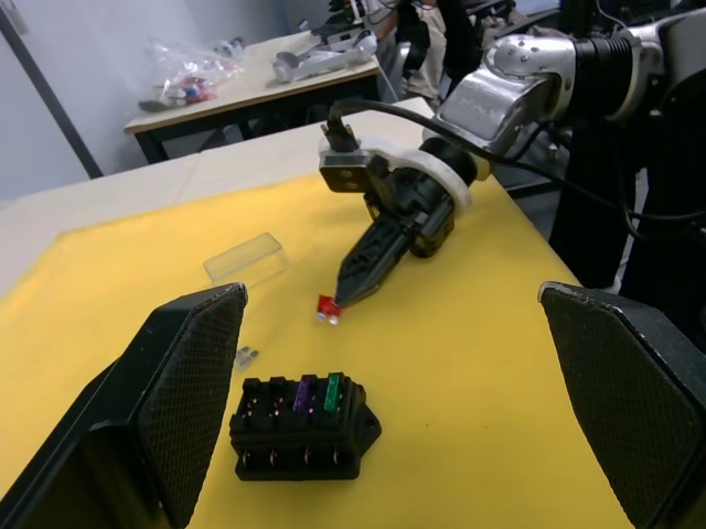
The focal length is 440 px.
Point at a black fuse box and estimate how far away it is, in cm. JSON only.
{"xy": [307, 429], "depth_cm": 20.0}
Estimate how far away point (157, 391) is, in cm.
6.1
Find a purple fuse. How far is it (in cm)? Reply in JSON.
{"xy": [302, 397], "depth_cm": 21.0}
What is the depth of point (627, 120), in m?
0.323
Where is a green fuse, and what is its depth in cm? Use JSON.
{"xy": [332, 390], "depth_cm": 20.8}
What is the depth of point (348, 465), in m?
0.203
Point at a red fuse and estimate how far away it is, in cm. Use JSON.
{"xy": [329, 311], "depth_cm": 29.9}
